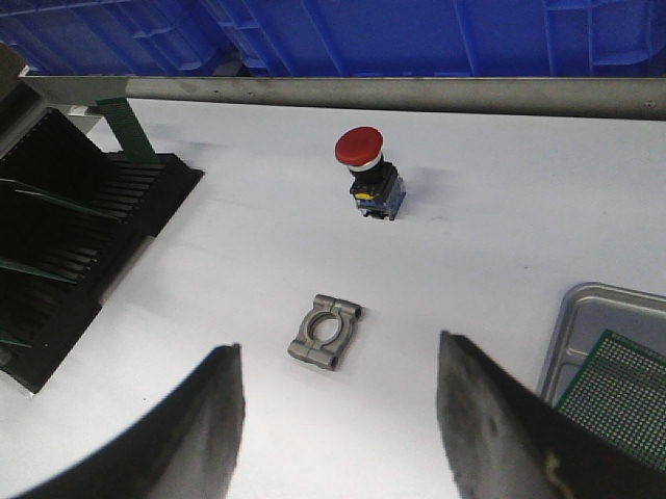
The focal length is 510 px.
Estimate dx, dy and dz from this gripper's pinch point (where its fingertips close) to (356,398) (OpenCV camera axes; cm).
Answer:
(1.5, 7.8, 23.3)

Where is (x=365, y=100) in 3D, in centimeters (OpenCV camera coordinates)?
(3.7, -14.3, 53.3)

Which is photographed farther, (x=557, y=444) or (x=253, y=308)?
(x=253, y=308)

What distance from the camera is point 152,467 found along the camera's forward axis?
69mm

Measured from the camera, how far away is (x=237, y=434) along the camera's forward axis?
0.356 feet

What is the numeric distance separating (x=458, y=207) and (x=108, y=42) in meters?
0.502

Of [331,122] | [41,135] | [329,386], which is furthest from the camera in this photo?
[41,135]

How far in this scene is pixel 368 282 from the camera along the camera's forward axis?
1.324ft

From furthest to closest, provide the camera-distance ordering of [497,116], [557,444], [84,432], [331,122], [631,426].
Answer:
[331,122] → [497,116] → [84,432] → [631,426] → [557,444]

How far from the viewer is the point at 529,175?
41.0cm

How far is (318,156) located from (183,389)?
0.442 meters

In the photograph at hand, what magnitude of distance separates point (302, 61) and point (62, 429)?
41.0 centimetres

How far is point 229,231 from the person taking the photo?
50.0 centimetres

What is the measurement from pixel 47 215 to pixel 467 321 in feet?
1.586

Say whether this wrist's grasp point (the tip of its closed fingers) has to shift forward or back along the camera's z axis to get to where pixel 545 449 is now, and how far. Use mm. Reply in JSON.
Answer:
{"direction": "back", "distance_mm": 46}

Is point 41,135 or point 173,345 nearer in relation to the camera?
point 173,345

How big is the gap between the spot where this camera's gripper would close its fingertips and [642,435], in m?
0.241

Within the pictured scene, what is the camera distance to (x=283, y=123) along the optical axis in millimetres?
577

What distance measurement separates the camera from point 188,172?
559mm

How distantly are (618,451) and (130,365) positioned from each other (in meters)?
0.433

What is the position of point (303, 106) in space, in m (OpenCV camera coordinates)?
(-0.030, -0.150, 0.587)

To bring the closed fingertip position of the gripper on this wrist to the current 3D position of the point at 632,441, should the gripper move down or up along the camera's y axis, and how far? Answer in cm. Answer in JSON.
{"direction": "down", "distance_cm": 7.7}

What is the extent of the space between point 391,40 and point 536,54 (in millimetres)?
124

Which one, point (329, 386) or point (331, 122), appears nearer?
point (329, 386)

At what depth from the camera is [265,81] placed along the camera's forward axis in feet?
1.901

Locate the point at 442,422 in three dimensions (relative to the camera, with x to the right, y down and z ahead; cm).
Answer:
(2.4, 4.0, 11.2)

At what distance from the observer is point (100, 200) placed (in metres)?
0.559
